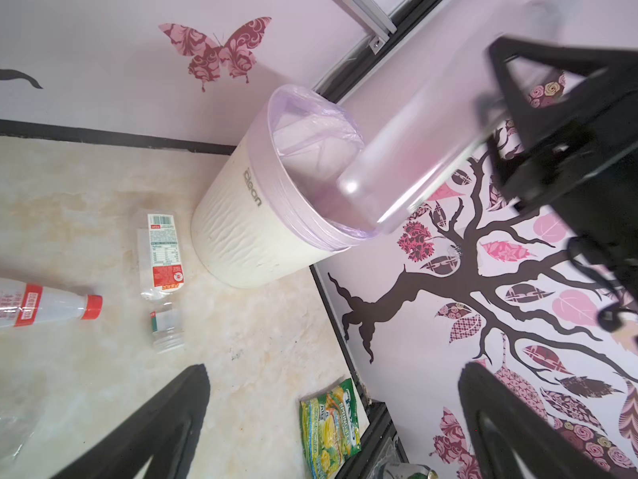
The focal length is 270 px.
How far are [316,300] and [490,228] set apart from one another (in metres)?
0.424

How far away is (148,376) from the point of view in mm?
414

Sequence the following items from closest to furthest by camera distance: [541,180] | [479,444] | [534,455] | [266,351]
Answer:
[534,455] → [479,444] → [541,180] → [266,351]

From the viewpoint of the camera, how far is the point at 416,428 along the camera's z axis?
680 mm

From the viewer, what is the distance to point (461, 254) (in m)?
0.544

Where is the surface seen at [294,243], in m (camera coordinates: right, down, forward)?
(-0.033, 0.004, 0.387)

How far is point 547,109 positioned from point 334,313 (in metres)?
0.707

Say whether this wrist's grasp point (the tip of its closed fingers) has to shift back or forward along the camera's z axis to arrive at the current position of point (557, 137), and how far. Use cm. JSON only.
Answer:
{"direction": "forward", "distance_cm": 5.2}

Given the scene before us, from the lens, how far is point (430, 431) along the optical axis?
654mm

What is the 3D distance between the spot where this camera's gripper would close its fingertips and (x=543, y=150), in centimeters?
18.0

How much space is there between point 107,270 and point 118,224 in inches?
2.93

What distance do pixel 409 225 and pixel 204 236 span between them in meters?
0.429

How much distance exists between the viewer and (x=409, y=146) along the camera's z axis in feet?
0.639

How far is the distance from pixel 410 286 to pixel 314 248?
33.5 centimetres

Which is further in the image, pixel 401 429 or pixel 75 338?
pixel 401 429

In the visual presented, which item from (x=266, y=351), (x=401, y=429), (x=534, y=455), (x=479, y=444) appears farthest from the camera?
(x=401, y=429)

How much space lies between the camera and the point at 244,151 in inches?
14.82

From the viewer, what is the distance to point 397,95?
22.83 inches

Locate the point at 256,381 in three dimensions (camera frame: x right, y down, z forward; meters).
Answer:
(-0.114, 0.246, 0.519)

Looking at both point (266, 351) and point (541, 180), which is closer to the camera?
point (541, 180)

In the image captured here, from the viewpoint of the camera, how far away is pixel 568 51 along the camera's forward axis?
14.7cm

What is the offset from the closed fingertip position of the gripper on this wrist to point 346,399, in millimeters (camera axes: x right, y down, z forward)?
(59, 287, 518)

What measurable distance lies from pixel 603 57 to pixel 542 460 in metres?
0.193

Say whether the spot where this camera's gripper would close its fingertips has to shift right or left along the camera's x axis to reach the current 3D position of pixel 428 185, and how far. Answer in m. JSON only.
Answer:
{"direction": "right", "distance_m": 0.078}

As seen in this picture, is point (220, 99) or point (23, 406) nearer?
point (23, 406)

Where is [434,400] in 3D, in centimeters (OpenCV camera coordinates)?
(27.5, 35.6, 63.6)

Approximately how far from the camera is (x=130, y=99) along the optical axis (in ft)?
1.606
